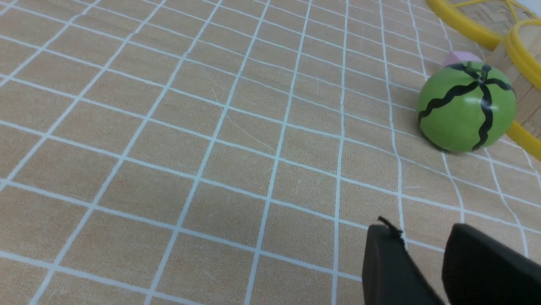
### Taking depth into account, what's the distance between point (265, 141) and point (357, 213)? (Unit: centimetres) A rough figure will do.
8 centimeters.

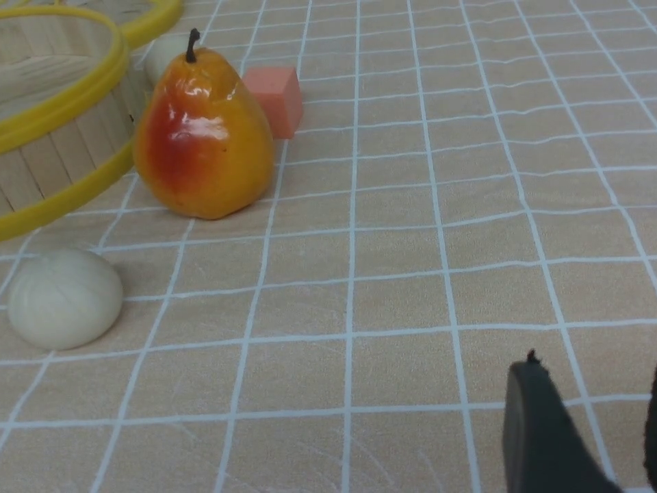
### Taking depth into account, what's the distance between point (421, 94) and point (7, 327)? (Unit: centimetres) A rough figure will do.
30 centimeters.

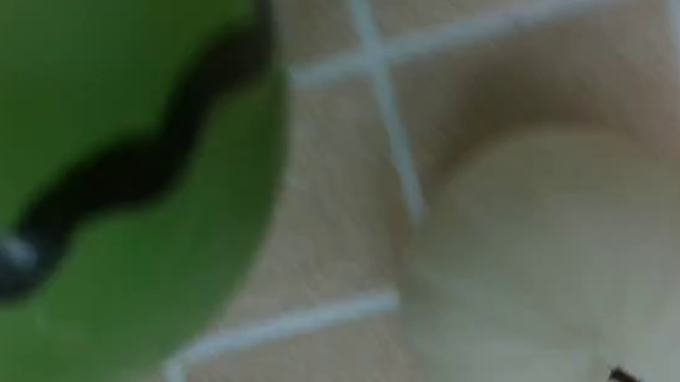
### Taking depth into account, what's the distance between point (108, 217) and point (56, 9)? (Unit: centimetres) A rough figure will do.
2 centimeters.

